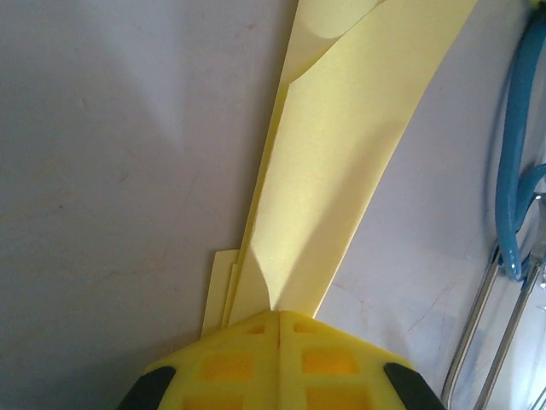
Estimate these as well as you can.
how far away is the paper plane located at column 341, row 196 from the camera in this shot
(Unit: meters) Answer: 0.101 meters.
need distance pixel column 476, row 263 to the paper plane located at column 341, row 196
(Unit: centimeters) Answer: 13.2 centimeters.
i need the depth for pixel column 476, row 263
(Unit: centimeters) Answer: 18.7 centimeters.
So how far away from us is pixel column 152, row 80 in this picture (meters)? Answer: 0.062 meters.
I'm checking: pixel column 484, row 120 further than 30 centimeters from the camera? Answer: No.
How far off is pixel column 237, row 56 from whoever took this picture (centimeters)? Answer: 7.2 centimeters.
